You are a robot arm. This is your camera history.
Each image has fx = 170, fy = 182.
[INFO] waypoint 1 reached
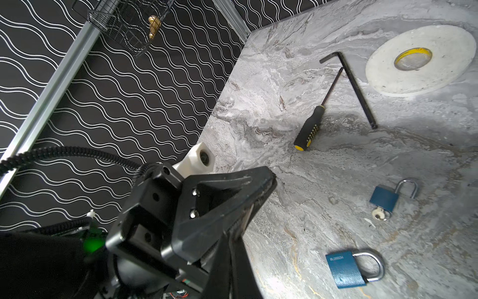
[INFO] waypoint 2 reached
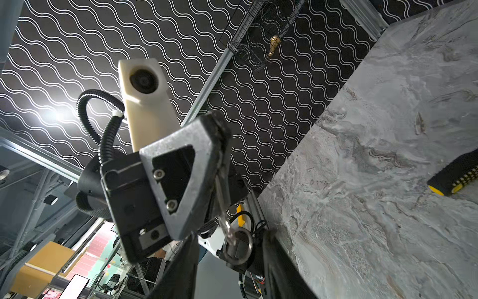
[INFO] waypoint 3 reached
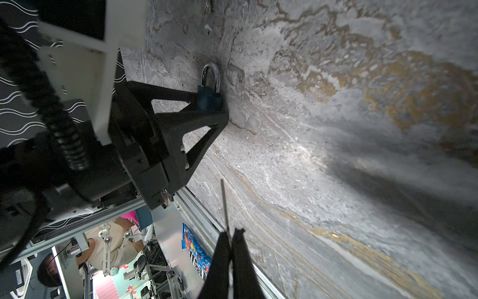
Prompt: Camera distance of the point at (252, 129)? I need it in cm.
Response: 15.5 cm.

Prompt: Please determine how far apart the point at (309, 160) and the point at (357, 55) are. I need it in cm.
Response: 6.3 cm.

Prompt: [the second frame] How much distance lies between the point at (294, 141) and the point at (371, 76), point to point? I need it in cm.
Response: 31.0 cm.

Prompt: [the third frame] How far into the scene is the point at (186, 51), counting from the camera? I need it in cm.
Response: 21.6 cm.

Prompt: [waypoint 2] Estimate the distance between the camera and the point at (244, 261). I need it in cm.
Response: 39.2 cm.

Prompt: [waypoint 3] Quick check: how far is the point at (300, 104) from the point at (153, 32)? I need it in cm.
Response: 28.9 cm.

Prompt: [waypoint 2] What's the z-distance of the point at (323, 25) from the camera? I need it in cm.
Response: 59.3 cm.

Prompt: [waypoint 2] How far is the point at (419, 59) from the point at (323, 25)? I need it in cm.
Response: 31.0 cm.

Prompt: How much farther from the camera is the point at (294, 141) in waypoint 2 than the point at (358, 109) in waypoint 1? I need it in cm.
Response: 39.8 cm.

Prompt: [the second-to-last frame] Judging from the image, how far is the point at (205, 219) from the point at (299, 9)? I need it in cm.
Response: 64.5 cm.

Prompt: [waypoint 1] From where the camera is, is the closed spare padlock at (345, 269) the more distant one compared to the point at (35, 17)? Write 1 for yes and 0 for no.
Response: 0

